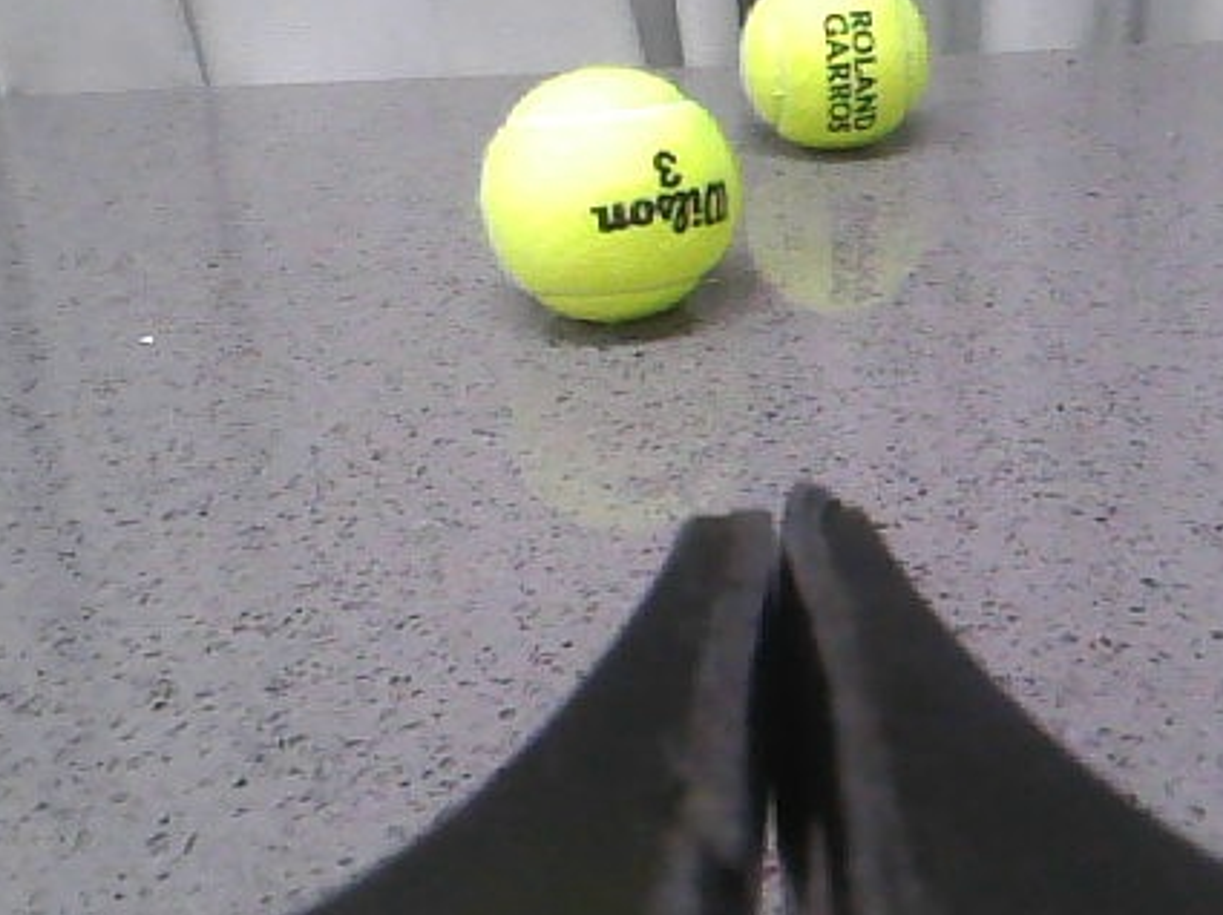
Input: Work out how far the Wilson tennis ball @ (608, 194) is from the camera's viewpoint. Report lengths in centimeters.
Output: About 34.7 centimeters.
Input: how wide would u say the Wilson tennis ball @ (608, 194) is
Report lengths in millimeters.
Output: About 66 millimeters.
